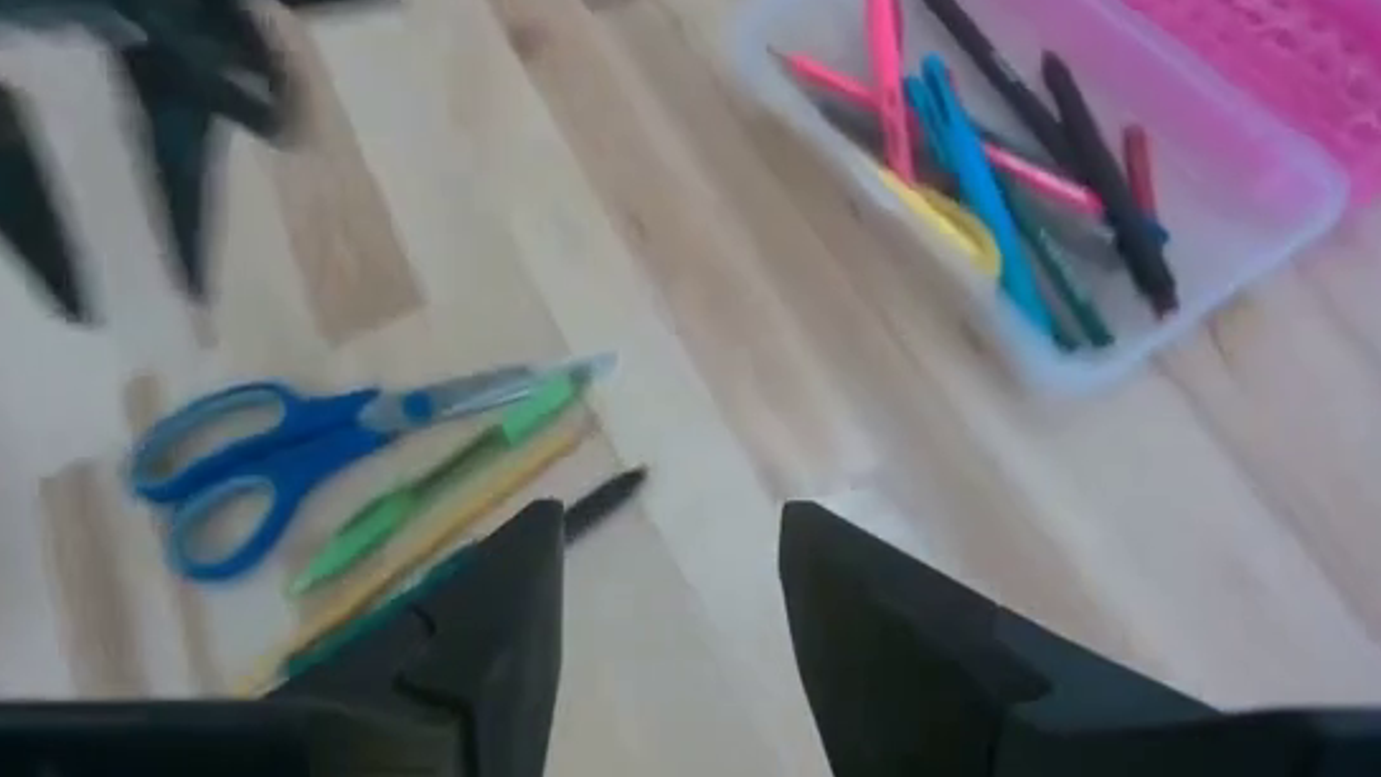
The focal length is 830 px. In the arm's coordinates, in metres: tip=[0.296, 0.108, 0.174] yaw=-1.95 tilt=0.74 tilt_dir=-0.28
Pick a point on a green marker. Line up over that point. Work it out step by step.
Green marker: at (404, 501)
Where the gripper would land: (677, 651)
Error right in the picture ≈ -0.103 m
Error up in the picture ≈ 0.055 m
Picture right, in the arm's axes = (cos(yaw), sin(yaw)) = (cos(-1.95), sin(-1.95)) = (-0.370, -0.929)
Picture up, in the arm's axes = (-sin(yaw), cos(yaw)) = (0.929, -0.370)
Move = error right * picture right + error up * picture up = -0.103 * (-0.370, -0.929) + 0.055 * (0.929, -0.370) = (0.089, 0.075) m
Target = tip + move = (0.296, 0.108) + (0.089, 0.075) = (0.385, 0.183) m
Distance to move = sqrt(0.089^2 + 0.075^2) = 0.116 m
Lined up already (within 0.02 m)? 0.116 >= 0.02, so no
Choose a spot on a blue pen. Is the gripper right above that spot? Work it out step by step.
Blue pen: at (945, 120)
Where the gripper would land: (677, 651)
Error right in the picture ≈ 0.117 m
Error up in the picture ≈ 0.205 m
Picture right, in the arm's axes = (cos(yaw), sin(yaw)) = (cos(-1.95), sin(-1.95)) = (-0.370, -0.929)
Picture up, in the arm's axes = (-sin(yaw), cos(yaw)) = (0.929, -0.370)
Move = error right * picture right + error up * picture up = 0.117 * (-0.370, -0.929) + 0.205 * (0.929, -0.370) = (0.147, -0.185) m
Target = tip + move = (0.296, 0.108) + (0.147, -0.185) = (0.443, -0.077) m
Distance to move = sqrt(0.147^2 + (-0.185)^2) = 0.236 m
Lined up (within 0.02 m)? 0.236 >= 0.02, so no
